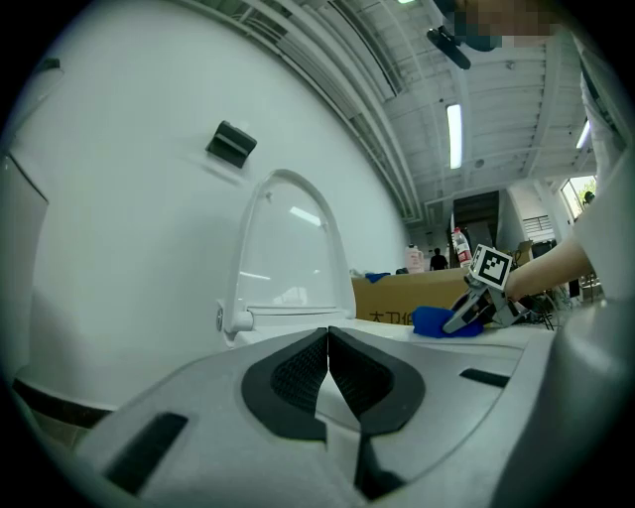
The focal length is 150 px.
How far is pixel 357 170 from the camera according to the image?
5.157ft

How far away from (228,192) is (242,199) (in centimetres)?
5.9

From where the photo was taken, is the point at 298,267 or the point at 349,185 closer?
the point at 298,267

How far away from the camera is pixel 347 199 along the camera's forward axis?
1.227 metres

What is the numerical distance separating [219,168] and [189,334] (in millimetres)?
579

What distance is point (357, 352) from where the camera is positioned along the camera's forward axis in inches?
2.91

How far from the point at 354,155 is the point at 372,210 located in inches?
28.16

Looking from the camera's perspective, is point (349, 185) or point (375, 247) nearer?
point (349, 185)

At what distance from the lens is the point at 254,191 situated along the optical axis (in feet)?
1.211

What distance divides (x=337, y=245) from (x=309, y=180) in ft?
1.745

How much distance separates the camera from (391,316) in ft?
2.207

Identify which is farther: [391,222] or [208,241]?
[391,222]

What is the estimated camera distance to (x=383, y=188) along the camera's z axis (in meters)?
2.381

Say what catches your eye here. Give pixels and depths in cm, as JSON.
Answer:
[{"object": "cloth", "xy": [436, 320], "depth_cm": 25.3}]

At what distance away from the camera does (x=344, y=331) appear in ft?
0.324

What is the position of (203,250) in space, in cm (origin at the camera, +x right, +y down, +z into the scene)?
(-36.3, -1.2, 40.2)

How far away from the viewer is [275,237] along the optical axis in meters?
0.409

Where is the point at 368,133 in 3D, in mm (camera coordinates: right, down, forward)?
(651, -1619, 1635)
